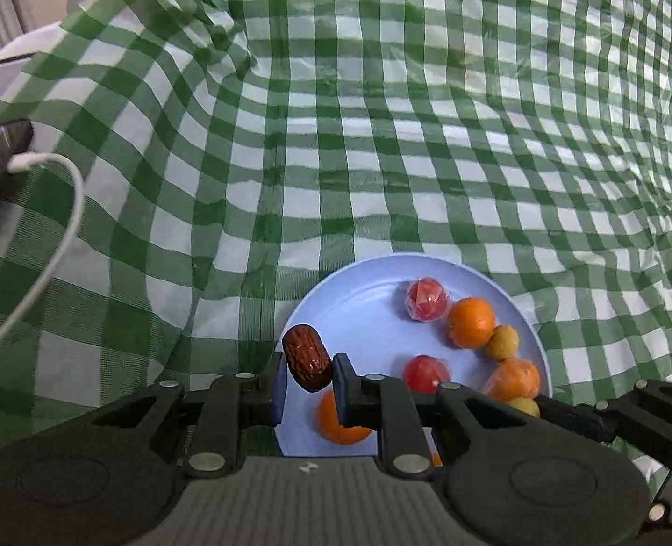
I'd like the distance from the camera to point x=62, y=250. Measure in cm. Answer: 9.4 centimetres
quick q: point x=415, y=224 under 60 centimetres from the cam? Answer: Yes
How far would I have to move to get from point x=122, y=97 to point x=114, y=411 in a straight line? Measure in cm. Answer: 22.8 centimetres
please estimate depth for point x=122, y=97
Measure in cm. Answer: 19.4 centimetres
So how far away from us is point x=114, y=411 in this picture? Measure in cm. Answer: 7.0 centimetres
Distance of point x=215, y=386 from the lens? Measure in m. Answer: 0.090 metres
